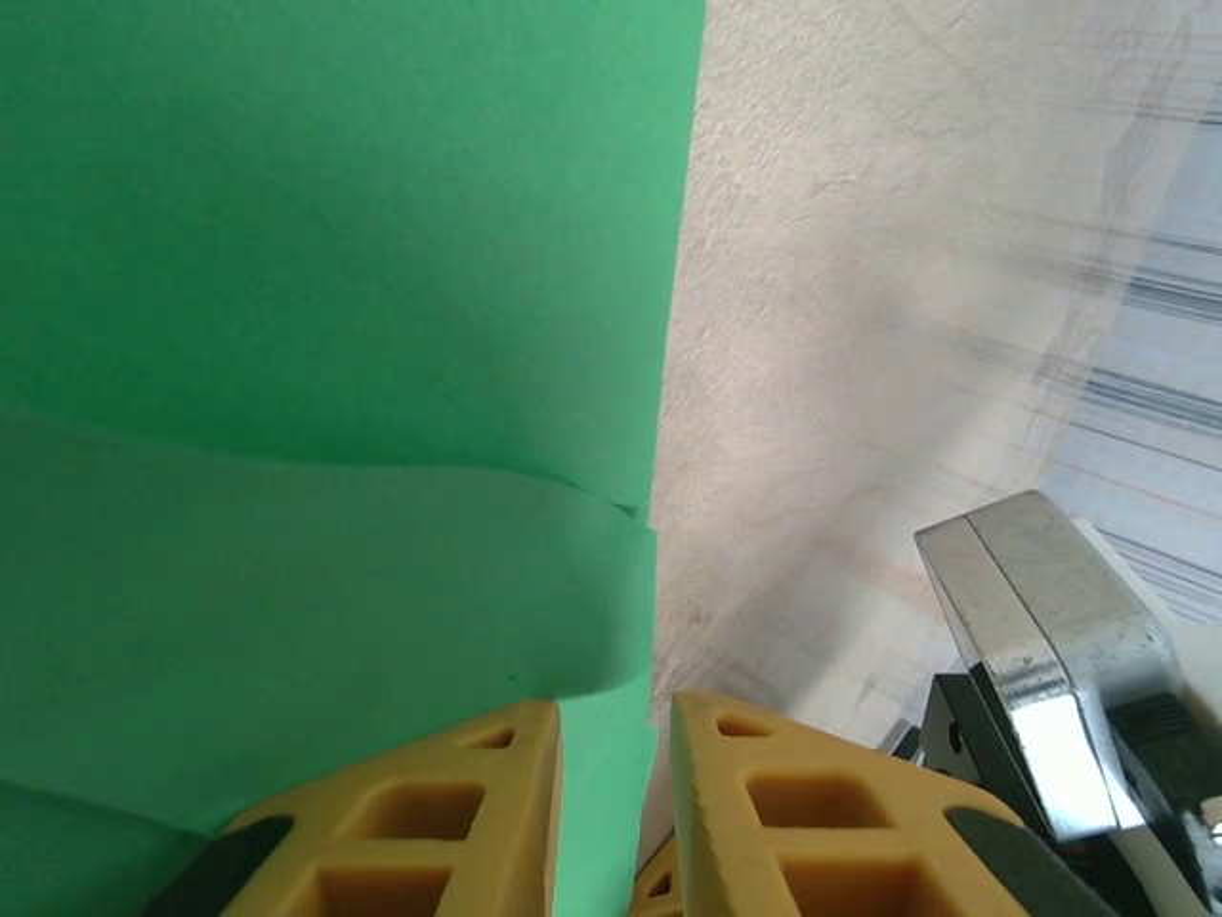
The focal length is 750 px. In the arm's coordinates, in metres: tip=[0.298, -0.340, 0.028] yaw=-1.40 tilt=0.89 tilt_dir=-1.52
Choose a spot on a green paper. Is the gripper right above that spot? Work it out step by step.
Green paper: pixel (226, 629)
Going straight down, the gripper lands at: (574, 701)
Gap right in the picture ≈ -0.035 m
Gap up in the picture ≈ 0.038 m
Picture right, in the arm's axes = (cos(yaw), sin(yaw)) = (cos(-1.40), sin(-1.40)) = (0.170, -0.985)
Picture up, in the arm's axes = (-sin(yaw), cos(yaw)) = (0.985, 0.170)
Move = gap right * picture right + gap up * picture up = -0.035 * (0.170, -0.985) + 0.038 * (0.985, 0.170) = (0.031, 0.041) m
Goal = tip + move = (0.298, -0.340) + (0.031, 0.041) = (0.329, -0.299) m
Length of the move = sqrt(0.031^2 + 0.041^2) = 0.051 m
Lined up (within 0.02 m)? 0.051 >= 0.02, so no
